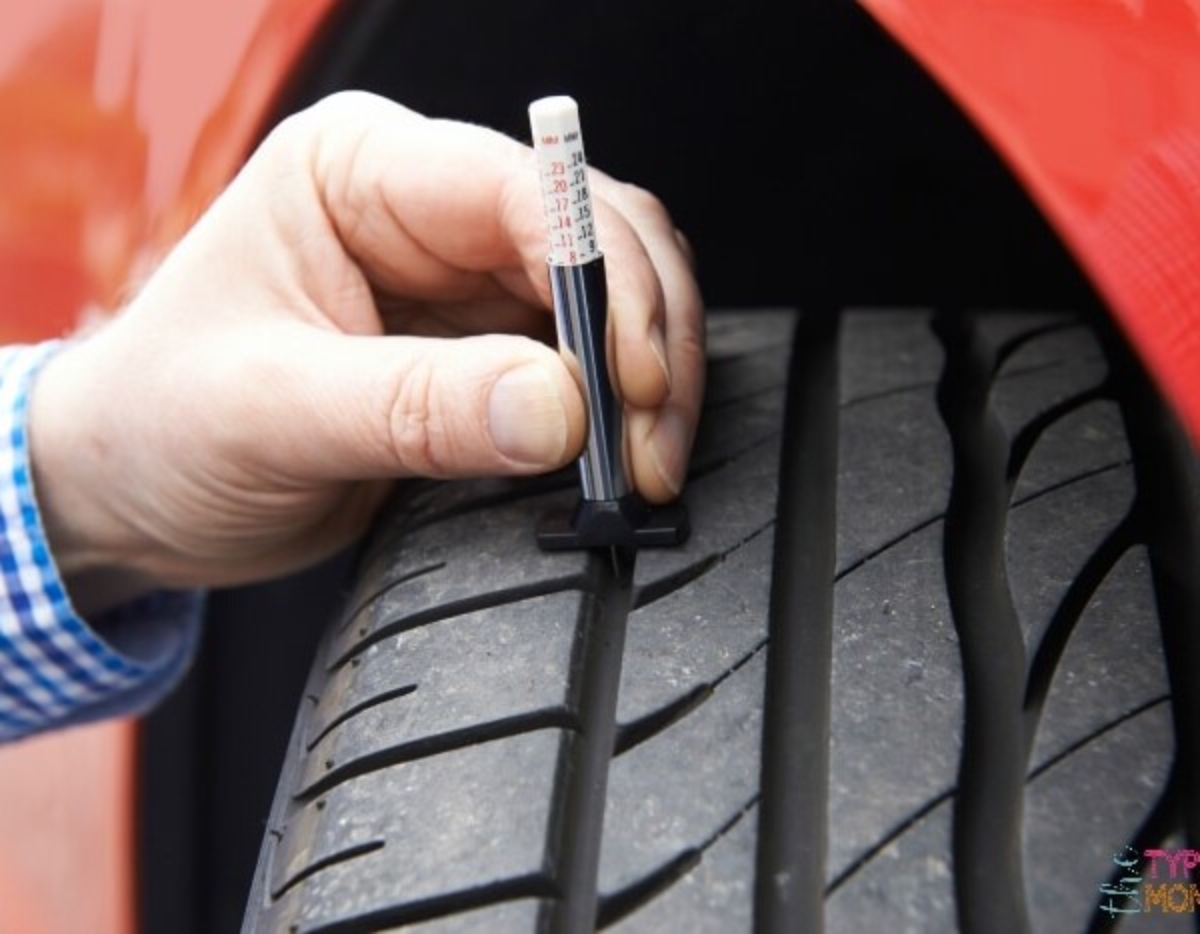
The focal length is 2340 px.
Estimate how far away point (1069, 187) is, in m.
0.32
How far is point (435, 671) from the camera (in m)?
0.37
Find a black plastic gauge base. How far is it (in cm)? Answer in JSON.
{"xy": [615, 525], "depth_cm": 38.9}
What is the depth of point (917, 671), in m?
0.35
